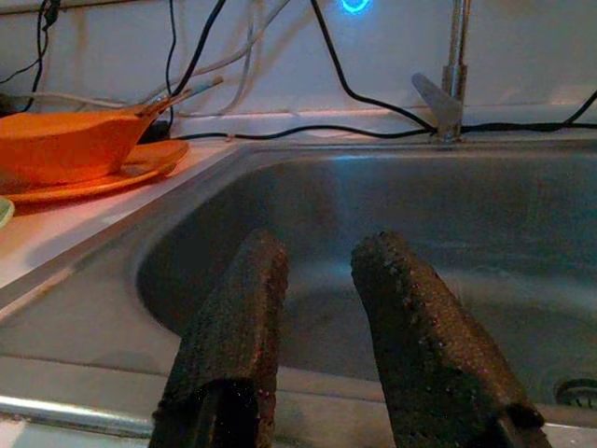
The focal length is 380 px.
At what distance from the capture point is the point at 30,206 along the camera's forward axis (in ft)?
1.082

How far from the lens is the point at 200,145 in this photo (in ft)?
1.743

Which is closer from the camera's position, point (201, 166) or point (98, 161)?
point (98, 161)

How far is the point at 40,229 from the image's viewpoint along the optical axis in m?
0.277

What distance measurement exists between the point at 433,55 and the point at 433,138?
106mm

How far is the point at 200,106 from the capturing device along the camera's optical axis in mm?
572

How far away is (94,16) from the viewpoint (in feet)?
1.799

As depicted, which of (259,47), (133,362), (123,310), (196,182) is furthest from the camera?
(259,47)

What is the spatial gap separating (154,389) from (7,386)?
0.052 metres

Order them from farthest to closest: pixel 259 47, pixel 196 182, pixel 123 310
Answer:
pixel 259 47, pixel 196 182, pixel 123 310

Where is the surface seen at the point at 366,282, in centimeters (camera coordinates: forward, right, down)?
(9.6, 1.8, 1.7)

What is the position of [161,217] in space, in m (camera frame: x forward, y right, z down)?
(0.285, -0.104, 0.000)

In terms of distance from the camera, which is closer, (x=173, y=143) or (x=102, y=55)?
(x=173, y=143)

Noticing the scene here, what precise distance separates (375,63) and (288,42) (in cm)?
12.3

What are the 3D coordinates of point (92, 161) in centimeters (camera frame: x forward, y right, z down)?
(36.7, -20.3, -5.5)

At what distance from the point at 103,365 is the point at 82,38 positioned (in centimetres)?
59.7

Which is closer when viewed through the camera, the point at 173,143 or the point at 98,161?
the point at 98,161

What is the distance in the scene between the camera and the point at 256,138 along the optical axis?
554 mm

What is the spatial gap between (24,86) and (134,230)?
53.7 cm

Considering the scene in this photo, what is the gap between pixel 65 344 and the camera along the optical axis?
0.148m

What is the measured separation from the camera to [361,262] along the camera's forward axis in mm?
100

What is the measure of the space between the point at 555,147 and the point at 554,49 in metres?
0.135

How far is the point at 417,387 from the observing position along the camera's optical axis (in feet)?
0.217
